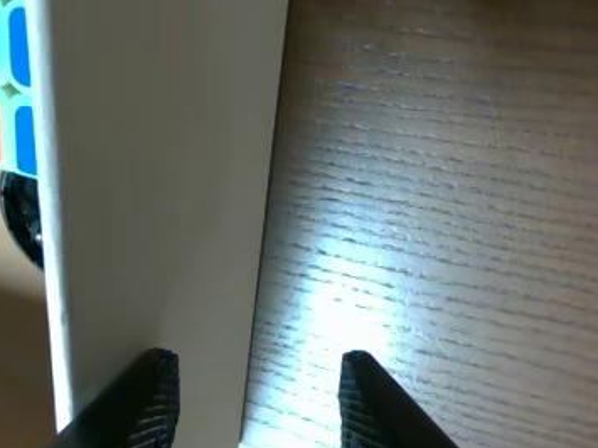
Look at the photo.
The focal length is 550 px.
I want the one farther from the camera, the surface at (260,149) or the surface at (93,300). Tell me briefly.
The surface at (260,149) lies farther out.
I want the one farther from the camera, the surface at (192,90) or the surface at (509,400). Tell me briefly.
The surface at (509,400) lies farther out.
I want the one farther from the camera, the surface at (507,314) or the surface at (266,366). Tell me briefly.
The surface at (266,366) lies farther out.
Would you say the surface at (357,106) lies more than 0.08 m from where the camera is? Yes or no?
yes
